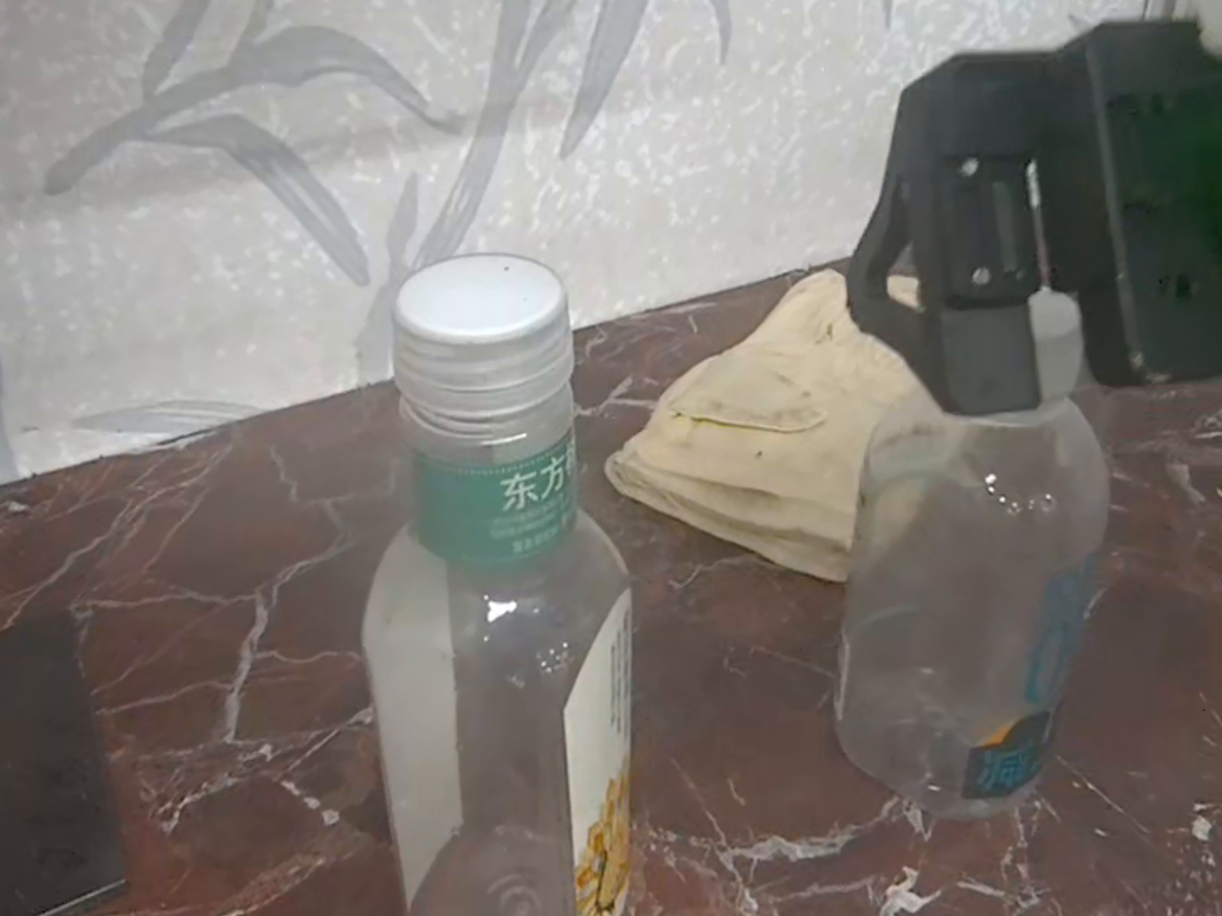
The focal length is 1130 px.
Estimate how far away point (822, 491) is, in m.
0.523
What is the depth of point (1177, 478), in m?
0.534
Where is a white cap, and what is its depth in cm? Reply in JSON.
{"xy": [479, 325], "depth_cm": 24.3}
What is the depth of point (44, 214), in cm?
55.6
